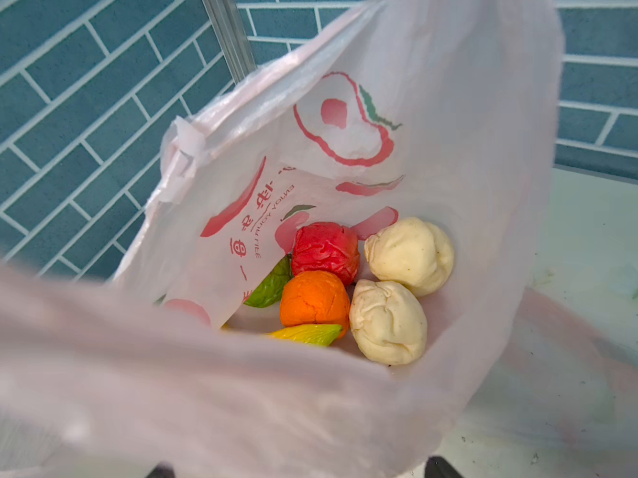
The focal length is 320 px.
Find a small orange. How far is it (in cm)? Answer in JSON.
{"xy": [314, 298], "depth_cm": 27.5}
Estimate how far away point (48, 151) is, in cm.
40.0
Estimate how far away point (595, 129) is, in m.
0.341
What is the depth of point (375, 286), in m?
0.270
